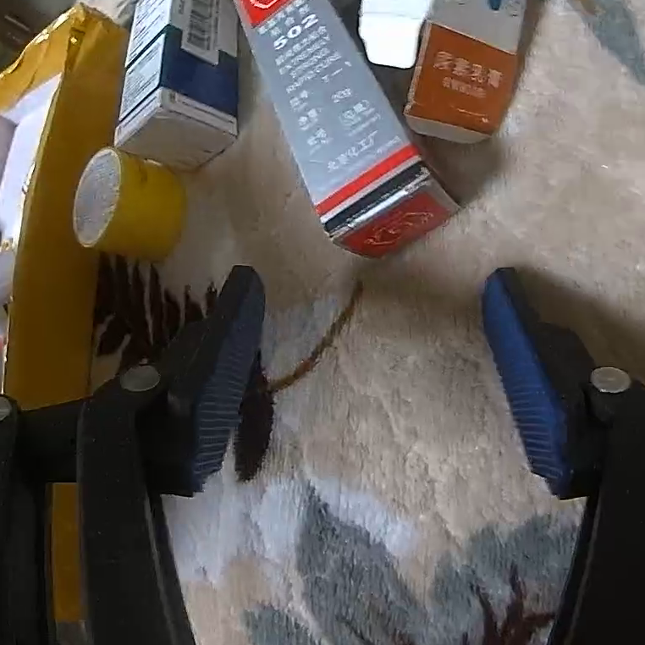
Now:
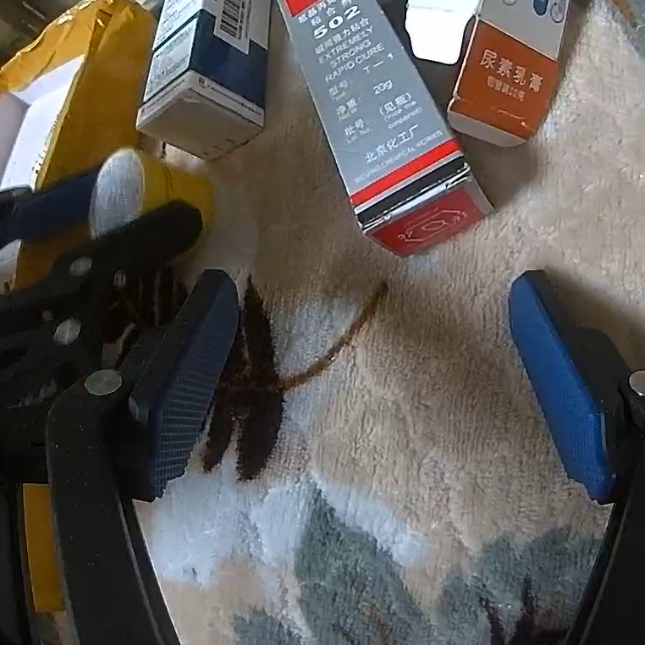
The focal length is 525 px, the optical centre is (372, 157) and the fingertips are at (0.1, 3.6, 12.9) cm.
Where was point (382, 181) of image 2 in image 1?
[345, 189]
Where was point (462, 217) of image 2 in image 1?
[429, 217]
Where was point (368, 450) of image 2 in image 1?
[355, 446]
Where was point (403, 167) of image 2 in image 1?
[364, 174]
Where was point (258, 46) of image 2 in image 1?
[228, 55]
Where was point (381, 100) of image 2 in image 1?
[340, 108]
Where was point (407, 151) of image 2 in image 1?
[367, 159]
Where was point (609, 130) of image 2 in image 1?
[571, 121]
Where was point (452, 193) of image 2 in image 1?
[414, 197]
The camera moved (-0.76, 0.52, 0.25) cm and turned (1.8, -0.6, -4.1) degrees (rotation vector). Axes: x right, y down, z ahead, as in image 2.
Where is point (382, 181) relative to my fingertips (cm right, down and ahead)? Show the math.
Match in image 1: (345, 189)
Lens distortion: small
Corrected for the turn = (345, 189) rotated by (-1.8, 0.6, 4.1) degrees = (348, 204)
Disparity in x = 348 - 382 = -34 px
Pixels from centre = 348 - 372 = -24 px
Depth = (focal length * move right - pixels from centre * move ahead) / disparity = (525 * (-0.76) - (-24) * 0.25) / (-34) = (-399 - (-6)) / (-34) = -393 / (-34) = 11.6 cm
Right of the camera = (x - centre x) * depth / focal length = (382 - 372) * 11.6 / 525 = 0.2 cm
Down from the camera = (y - centre y) * depth / focal length = (181 - 157) * 11.6 / 525 = 0.5 cm
From the fingertips = (right, down, depth) - fingertips = (0.2, 0.5, 11.6) - (0.1, 3.6, 12.9) = (0.1, -3.1, -1.3) cm
Between the fingers? no
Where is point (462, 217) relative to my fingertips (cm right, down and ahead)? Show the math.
Match in image 1: (429, 217)
Lens distortion: small
Corrected for the turn = (429, 217) rotated by (-1.8, 0.6, 4.1) degrees = (430, 238)
Disparity in x = 430 - 462 = -32 px
Pixels from centre = 430 - 372 = 58 px
Depth = (focal length * move right - pixels from centre * move ahead) / disparity = (525 * (-0.76) - 58 * 0.25) / (-32) = (-399 - 14.5) / (-32) = -413.5 / (-32) = 12.9 cm
Right of the camera = (x - centre x) * depth / focal length = (462 - 372) * 12.9 / 525 = 2.2 cm
Down from the camera = (y - centre y) * depth / focal length = (217 - 157) * 12.9 / 525 = 1.5 cm
From the fingertips = (right, down, depth) - fingertips = (2.2, 1.5, 12.9) - (0.1, 3.6, 12.9) = (2.1, -2.1, 0.0) cm
Between the fingers? no
